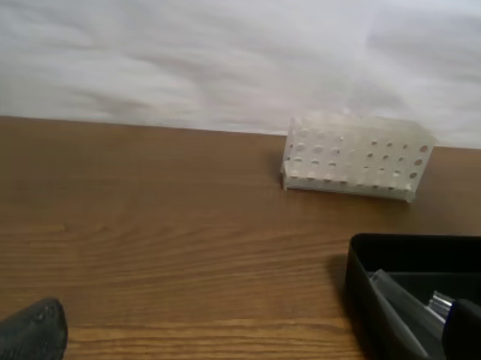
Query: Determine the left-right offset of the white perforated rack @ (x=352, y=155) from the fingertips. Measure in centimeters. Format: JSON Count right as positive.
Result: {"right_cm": 10.1}
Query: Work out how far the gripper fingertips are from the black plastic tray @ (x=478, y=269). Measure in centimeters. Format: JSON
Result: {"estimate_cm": 38.5}
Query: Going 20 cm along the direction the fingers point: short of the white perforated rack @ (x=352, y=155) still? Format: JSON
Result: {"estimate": true}
